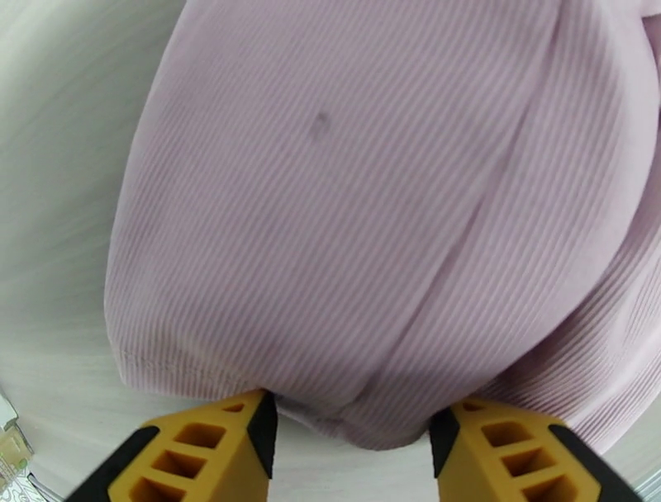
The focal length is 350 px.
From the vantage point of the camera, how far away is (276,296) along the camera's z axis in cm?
7.0

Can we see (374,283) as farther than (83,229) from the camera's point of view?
No

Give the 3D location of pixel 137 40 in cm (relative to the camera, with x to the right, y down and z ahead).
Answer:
(-6.4, -6.3, 7.7)

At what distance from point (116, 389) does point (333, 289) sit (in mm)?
107

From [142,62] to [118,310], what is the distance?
7.2 centimetres

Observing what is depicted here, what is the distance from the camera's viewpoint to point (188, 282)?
7.3 centimetres

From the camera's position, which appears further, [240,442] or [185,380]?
[185,380]

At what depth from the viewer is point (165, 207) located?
75 mm

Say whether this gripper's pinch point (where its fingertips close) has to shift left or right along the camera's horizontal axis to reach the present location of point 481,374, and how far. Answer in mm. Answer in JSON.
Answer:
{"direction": "right", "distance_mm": 26}

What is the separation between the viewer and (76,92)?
0.265 ft

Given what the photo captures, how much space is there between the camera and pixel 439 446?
0.263 ft

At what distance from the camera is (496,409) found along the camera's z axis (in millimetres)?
73

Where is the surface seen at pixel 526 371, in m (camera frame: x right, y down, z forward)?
(0.045, 0.032, 0.072)

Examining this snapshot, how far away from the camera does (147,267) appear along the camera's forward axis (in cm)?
7.7

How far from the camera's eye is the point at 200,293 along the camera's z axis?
0.238ft

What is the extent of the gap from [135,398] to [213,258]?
0.271ft

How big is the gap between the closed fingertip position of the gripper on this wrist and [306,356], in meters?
0.032

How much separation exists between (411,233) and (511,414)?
5.2 centimetres

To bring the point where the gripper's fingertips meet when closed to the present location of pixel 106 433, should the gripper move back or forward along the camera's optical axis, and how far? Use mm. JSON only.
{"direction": "forward", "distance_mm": 21}

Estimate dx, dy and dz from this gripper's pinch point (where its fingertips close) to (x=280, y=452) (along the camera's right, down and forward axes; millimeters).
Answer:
(-25, 24, 12)

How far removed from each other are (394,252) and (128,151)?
8.1 centimetres

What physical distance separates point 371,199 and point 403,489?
0.110 meters

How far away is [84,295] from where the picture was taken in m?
0.095

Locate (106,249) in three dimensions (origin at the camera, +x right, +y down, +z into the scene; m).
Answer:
(-0.076, 0.002, 0.091)
